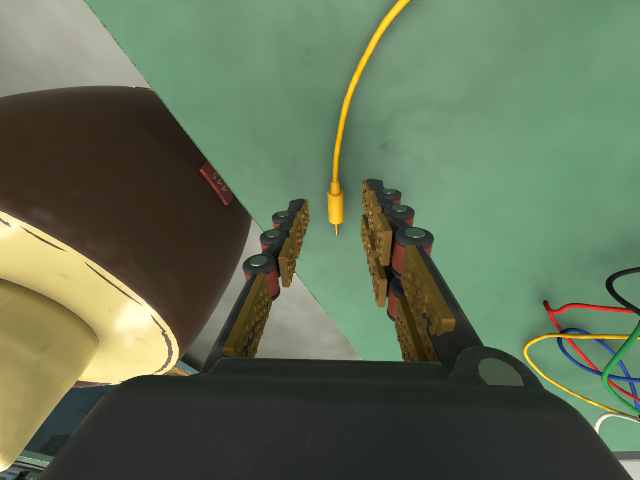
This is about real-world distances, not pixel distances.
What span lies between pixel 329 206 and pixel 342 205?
0.035ft

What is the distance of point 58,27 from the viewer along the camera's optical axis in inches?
33.21

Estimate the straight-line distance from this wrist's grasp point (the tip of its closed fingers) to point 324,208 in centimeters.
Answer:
5.2

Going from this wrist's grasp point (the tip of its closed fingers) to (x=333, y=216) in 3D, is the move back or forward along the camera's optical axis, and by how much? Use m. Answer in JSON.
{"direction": "forward", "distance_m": 0.039}

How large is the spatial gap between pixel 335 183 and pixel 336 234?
0.05 meters

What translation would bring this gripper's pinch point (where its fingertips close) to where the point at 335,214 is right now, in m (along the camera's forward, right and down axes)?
(0.037, 0.003, -0.008)

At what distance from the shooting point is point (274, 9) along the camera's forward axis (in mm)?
139

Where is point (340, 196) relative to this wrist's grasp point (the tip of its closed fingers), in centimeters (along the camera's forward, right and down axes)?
(2.8, 0.6, -2.2)

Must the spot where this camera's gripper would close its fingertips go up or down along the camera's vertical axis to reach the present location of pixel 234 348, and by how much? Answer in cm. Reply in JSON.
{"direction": "down", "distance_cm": 4.5}

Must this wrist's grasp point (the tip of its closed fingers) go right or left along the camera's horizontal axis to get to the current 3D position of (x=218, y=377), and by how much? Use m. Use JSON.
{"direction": "left", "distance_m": 0.031}

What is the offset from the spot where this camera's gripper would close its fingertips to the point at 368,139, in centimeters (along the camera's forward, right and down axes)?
(1.1, 2.5, -5.9)

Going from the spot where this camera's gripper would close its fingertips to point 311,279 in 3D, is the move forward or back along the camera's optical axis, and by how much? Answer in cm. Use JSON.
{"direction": "forward", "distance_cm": 10.7}

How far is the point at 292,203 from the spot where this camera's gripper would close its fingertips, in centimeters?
3.3

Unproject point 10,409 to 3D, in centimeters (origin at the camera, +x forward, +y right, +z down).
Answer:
(19.7, -24.3, 13.3)

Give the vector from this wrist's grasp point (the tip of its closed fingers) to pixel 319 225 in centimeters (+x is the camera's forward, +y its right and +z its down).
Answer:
(6.1, -1.0, -0.1)

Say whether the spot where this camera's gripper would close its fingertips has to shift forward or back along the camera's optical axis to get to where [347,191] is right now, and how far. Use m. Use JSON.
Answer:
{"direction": "forward", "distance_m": 0.037}

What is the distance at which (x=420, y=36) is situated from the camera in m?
0.14

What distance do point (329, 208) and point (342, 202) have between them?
1.2 centimetres

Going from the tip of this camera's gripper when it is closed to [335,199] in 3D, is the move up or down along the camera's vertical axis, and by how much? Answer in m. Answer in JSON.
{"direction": "up", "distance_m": 0.019}

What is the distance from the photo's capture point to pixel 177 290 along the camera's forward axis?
270 mm
